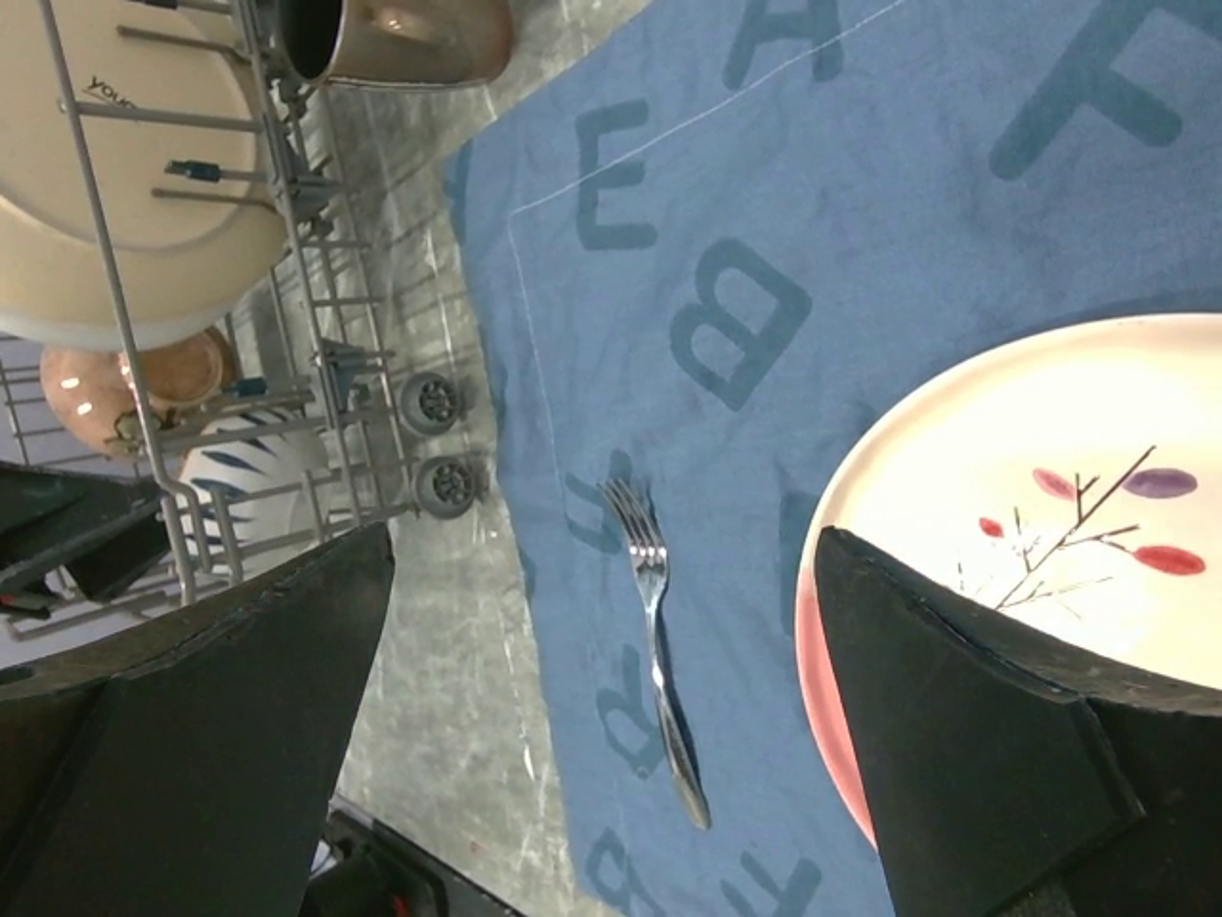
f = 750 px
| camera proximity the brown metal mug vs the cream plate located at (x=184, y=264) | the brown metal mug |
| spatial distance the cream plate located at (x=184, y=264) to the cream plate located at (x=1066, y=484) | 41.2 cm |
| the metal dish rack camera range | 38.0 cm |
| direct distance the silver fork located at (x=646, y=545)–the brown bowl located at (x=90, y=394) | 44.8 cm |
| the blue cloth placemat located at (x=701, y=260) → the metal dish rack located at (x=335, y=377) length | 20.5 cm |
